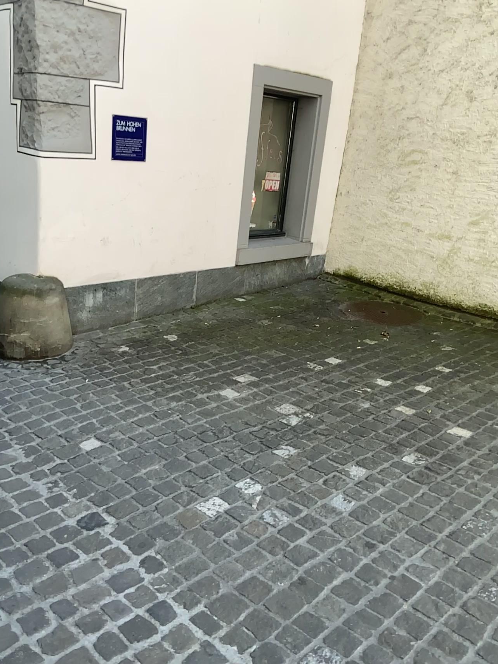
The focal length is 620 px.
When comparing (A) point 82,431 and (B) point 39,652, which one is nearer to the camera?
(B) point 39,652

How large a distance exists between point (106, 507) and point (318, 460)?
946 millimetres

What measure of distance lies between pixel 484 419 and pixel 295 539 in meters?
1.51

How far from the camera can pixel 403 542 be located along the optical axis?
221cm

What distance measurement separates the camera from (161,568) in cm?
204

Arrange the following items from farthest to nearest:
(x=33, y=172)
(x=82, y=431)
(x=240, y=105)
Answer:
1. (x=240, y=105)
2. (x=33, y=172)
3. (x=82, y=431)

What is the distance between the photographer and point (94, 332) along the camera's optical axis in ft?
14.0

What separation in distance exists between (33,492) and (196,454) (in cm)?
70

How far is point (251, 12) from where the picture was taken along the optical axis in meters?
4.77

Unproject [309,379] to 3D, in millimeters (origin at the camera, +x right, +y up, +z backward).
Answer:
(364, -282, -3700)

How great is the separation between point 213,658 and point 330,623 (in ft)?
1.19

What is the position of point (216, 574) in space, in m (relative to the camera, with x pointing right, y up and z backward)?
(-0.11, -0.79, -2.03)

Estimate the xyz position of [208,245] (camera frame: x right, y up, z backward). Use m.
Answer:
(-0.32, 0.69, -4.95)

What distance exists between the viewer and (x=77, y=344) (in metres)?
4.08

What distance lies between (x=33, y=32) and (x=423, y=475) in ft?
10.6

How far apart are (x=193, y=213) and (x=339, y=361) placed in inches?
65.3

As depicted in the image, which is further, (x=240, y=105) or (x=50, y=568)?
(x=240, y=105)

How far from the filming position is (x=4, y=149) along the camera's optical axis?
424 cm

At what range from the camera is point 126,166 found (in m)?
4.16

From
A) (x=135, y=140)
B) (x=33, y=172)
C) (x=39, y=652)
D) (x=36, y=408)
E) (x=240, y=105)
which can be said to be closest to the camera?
(x=39, y=652)

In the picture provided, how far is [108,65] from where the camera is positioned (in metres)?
3.88

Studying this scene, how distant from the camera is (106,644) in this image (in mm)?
1731

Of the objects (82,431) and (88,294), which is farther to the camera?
(88,294)
